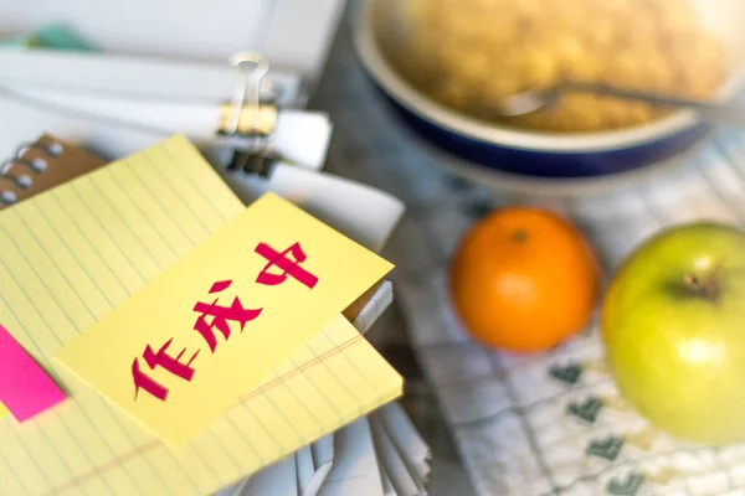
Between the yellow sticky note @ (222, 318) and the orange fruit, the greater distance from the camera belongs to the orange fruit.
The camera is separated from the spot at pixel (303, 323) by 16.4 inches.
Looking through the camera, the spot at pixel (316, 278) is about 16.9 inches away.
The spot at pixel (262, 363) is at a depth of 16.0 inches.
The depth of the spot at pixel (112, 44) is 22.2 inches.
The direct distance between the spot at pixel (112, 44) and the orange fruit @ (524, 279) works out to 9.7 inches.
